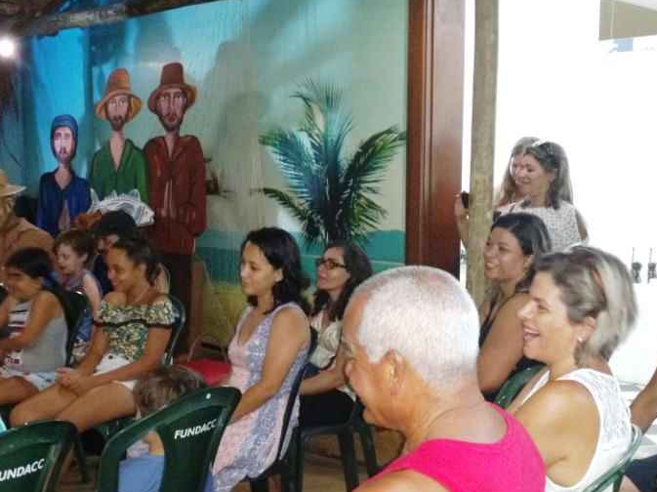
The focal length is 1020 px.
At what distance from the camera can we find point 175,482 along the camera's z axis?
2551 mm

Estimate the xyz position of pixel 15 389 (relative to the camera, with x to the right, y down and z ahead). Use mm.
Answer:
(-1346, 614, 4329)

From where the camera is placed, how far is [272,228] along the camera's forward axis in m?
3.60

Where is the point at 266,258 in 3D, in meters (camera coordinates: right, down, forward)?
(-0.21, 0.04, 3.56)

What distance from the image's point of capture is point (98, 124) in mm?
8713

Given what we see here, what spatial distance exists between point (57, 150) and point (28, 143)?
1.49 meters

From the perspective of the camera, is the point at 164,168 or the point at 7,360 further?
the point at 164,168

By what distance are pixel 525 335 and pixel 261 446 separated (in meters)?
1.25

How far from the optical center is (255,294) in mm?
3614

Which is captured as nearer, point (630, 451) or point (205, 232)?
point (630, 451)

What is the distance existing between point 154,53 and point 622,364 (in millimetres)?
4269

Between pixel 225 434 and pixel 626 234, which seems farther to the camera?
pixel 626 234

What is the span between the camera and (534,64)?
7387 mm

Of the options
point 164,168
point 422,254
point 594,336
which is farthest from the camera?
point 164,168

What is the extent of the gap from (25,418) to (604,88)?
185 inches

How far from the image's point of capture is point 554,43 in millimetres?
7323

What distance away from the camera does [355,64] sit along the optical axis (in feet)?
21.7

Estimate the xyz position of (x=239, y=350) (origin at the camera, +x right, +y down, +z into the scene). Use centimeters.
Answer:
(-32, 38, 369)

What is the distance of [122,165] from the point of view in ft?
26.2

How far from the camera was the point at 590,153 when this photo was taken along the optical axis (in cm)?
724

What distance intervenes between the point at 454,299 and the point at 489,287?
2.37 meters

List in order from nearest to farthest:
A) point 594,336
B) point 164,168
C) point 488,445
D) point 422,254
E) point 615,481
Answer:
point 488,445 → point 615,481 → point 594,336 → point 422,254 → point 164,168

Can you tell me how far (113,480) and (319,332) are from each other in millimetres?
1964
